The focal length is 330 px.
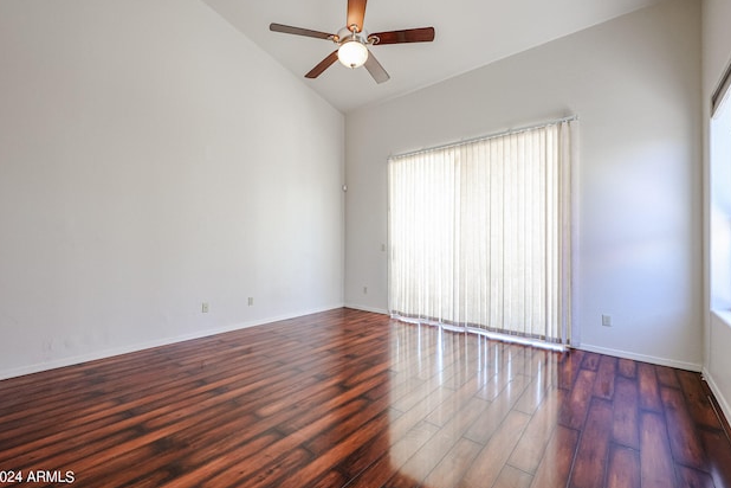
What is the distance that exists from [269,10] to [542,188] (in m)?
3.81

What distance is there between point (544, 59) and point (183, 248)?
463cm

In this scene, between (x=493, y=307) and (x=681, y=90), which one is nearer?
(x=681, y=90)

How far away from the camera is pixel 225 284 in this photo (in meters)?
4.31

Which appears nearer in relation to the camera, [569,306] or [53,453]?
[53,453]

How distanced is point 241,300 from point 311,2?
369cm

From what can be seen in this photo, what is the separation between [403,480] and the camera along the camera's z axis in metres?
1.55

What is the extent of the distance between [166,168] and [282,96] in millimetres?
2069

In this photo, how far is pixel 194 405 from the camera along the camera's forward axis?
7.61 feet

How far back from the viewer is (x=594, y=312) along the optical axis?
3365 millimetres

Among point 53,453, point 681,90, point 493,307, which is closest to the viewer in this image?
point 53,453

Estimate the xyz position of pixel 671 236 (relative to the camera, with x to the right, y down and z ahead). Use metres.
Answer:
(2.75, -0.07, 2.97)

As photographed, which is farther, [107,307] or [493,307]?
[493,307]

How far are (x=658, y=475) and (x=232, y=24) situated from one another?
582 cm

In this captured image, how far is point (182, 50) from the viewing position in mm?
3944

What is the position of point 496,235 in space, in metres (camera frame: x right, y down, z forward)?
(1.56, -0.10, 3.95)

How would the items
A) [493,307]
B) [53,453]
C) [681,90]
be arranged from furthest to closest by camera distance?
[493,307] > [681,90] > [53,453]

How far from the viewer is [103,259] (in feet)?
11.0

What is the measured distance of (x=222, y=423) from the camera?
6.83ft

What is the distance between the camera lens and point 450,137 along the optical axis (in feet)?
14.7

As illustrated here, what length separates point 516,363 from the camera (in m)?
3.13

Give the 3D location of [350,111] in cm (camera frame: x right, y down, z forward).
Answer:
(-25, -230, 581)

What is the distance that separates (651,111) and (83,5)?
5451 millimetres
